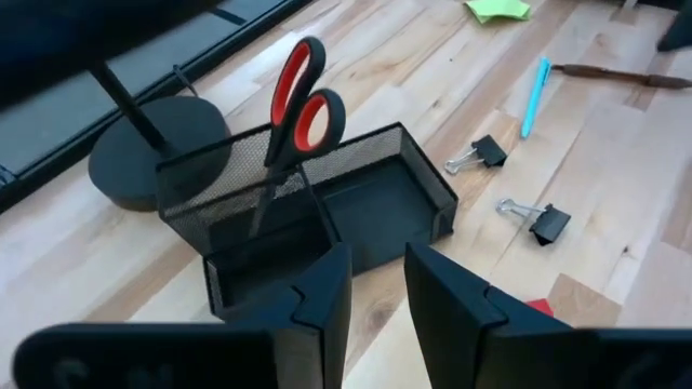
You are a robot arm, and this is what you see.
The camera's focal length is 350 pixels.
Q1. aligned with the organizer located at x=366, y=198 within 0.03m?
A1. nope

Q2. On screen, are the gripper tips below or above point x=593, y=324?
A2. The gripper tips appear above point x=593, y=324 in the photo.

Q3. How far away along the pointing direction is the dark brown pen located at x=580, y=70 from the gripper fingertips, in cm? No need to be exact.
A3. 34cm forward.

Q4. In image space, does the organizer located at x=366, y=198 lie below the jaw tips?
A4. Nope.

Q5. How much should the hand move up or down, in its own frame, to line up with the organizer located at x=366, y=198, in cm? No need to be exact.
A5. Go 6cm down.

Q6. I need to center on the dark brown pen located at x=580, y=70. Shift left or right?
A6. The answer is right.

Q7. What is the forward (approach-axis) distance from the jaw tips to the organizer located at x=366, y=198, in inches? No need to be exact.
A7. Around 9in to go.

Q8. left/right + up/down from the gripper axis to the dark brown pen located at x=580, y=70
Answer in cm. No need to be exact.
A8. You'd move 27cm right and 6cm up.

